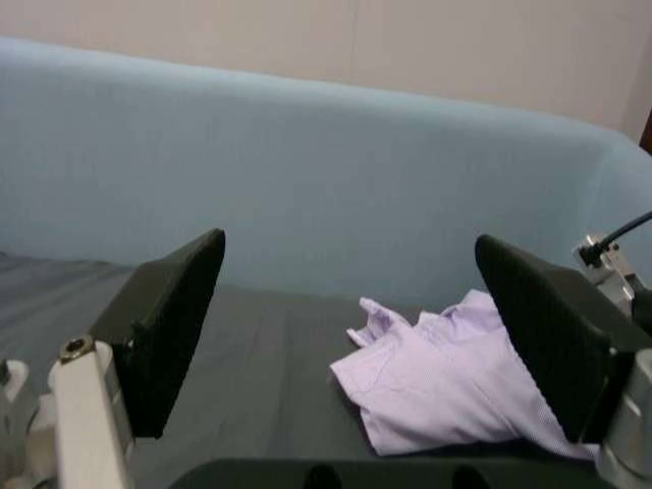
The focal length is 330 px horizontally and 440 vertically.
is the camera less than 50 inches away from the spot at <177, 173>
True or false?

true

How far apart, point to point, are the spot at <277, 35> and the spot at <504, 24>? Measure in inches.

Somewhere around 21.5 inches.

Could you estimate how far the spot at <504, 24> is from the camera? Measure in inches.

About 30.9 inches.

